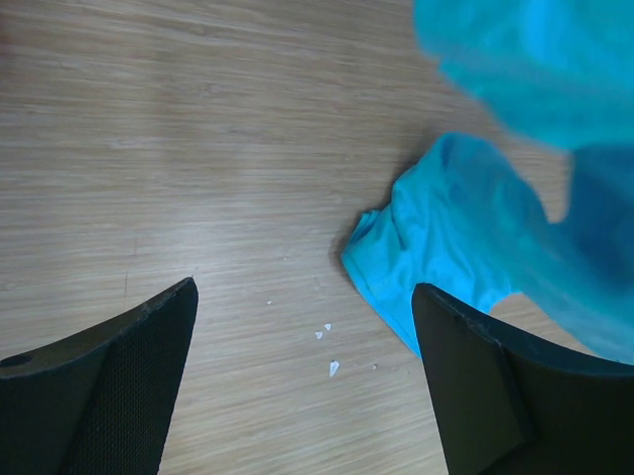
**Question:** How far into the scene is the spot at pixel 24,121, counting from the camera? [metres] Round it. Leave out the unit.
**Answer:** 0.21

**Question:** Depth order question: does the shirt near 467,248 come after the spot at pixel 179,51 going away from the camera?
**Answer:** yes

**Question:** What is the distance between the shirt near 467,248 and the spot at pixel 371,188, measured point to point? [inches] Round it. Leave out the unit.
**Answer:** 4

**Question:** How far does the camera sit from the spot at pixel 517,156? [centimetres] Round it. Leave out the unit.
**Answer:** 39

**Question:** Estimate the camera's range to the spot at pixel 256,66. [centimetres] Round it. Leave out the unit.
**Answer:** 26

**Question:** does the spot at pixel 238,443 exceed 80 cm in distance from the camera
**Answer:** no

